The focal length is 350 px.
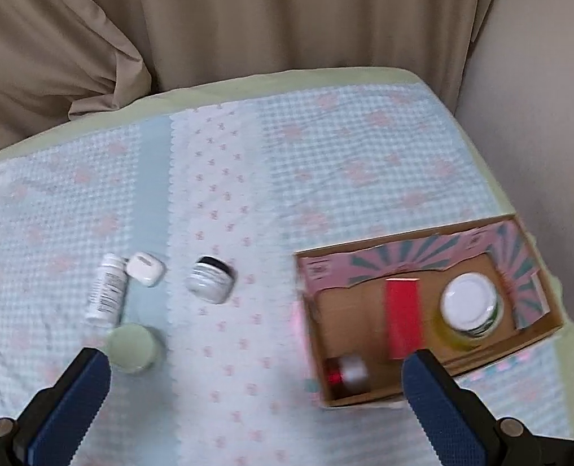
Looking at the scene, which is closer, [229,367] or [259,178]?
[229,367]

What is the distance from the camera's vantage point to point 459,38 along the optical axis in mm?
673

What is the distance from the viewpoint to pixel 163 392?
398 millimetres

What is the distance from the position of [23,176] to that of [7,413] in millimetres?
531

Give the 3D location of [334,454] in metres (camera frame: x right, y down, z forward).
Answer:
(0.063, 0.263, 0.352)

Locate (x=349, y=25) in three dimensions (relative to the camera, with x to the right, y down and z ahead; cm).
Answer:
(16.6, -51.7, 74.6)

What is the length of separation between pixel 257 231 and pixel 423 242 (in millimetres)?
243

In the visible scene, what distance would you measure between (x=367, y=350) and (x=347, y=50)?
2.442 ft

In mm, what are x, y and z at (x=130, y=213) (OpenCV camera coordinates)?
(-269, -36, 554)

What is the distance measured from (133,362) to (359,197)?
1.354 feet

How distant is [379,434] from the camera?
361mm

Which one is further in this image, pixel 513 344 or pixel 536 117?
pixel 536 117

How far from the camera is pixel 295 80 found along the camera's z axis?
738mm

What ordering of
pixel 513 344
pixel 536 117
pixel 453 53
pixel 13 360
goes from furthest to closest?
pixel 453 53 > pixel 536 117 > pixel 13 360 > pixel 513 344

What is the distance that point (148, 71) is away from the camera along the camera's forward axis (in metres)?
0.711

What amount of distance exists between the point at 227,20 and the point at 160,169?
15.61 inches

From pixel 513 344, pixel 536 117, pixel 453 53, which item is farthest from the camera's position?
pixel 453 53

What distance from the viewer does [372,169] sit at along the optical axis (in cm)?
57.5

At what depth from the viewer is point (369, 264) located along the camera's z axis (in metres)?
0.427

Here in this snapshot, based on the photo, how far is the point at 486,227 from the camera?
406 millimetres

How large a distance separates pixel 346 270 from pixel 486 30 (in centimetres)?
72.2

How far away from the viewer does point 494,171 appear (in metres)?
0.779

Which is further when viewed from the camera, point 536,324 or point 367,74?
point 367,74
